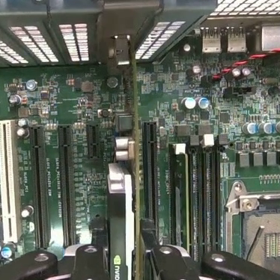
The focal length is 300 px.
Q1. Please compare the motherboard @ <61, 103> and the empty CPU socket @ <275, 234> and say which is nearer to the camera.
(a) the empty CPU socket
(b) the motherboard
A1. b

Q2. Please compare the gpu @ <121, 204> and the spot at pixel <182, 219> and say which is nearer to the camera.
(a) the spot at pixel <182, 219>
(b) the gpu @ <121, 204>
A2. b

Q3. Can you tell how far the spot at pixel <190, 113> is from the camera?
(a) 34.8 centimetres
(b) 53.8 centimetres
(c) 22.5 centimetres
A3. c

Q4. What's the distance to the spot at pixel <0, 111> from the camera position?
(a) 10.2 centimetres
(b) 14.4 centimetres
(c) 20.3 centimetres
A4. c

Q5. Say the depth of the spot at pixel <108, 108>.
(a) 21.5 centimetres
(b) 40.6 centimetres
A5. a

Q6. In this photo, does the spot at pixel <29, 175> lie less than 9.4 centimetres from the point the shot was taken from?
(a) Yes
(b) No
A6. b

